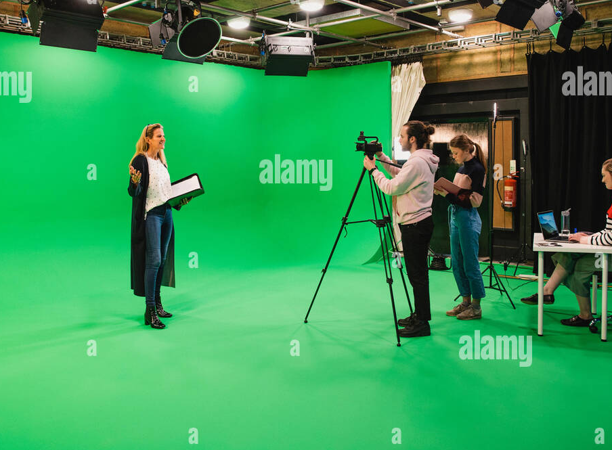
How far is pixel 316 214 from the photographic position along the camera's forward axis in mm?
8661

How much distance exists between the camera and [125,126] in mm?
7081

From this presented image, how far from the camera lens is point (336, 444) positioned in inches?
103

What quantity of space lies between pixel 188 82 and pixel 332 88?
2229mm

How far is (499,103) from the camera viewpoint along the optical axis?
734 centimetres

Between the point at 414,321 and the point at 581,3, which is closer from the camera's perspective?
the point at 414,321

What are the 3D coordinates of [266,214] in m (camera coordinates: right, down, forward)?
(-0.65, -0.17, 8.97)

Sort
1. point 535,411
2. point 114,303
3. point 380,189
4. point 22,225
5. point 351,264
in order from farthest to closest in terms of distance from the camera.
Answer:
point 351,264
point 22,225
point 114,303
point 380,189
point 535,411

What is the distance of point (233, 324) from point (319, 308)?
910 millimetres

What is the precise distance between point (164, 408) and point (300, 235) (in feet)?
18.9

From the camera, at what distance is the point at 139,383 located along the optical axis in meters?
3.35

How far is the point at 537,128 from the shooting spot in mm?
6753

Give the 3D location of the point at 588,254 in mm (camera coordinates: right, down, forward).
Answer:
(2181, 227, 4300)

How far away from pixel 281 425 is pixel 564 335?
8.42 feet

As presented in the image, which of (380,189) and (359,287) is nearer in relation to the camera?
(380,189)

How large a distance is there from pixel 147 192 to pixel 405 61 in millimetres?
4980

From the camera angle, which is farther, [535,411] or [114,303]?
[114,303]

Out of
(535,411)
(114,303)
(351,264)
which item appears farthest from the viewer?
(351,264)

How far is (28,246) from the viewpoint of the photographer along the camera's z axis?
6.18 m

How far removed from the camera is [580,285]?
174 inches

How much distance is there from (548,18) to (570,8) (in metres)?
0.43

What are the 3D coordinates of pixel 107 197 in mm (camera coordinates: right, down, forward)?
(-2533, -348, 6949)

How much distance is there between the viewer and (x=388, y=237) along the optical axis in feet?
25.2
